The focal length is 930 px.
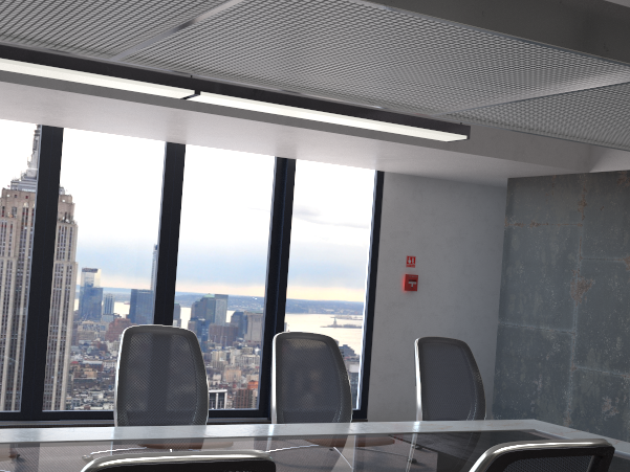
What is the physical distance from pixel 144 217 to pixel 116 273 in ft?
1.86

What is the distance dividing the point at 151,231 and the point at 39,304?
120 centimetres

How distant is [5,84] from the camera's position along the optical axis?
5762 mm

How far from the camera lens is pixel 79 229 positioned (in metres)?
7.94

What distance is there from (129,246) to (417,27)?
556 cm

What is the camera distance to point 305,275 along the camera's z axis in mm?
9093

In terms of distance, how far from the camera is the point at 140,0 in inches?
114

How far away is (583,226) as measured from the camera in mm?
8418

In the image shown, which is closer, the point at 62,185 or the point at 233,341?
the point at 62,185

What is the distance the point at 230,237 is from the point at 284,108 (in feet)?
10.9

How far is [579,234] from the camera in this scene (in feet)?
27.7

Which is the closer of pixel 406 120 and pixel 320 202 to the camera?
pixel 406 120

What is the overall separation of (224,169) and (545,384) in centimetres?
355

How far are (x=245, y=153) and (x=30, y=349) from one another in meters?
2.70

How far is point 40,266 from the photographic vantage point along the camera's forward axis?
7.74m

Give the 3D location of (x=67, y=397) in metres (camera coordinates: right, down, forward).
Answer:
(-2.14, 1.40, 7.89)

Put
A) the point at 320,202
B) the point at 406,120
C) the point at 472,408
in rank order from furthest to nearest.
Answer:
the point at 320,202 → the point at 406,120 → the point at 472,408

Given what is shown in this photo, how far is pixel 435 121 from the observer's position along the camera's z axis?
614cm

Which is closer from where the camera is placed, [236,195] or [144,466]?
[144,466]

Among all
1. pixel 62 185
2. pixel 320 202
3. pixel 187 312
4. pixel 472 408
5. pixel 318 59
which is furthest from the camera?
pixel 320 202

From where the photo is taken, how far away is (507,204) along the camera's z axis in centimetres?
923

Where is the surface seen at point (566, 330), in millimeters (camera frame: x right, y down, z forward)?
(2235, 844, 8482)

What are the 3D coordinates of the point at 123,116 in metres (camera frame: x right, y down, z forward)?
(-1.42, -0.89, 6.82)
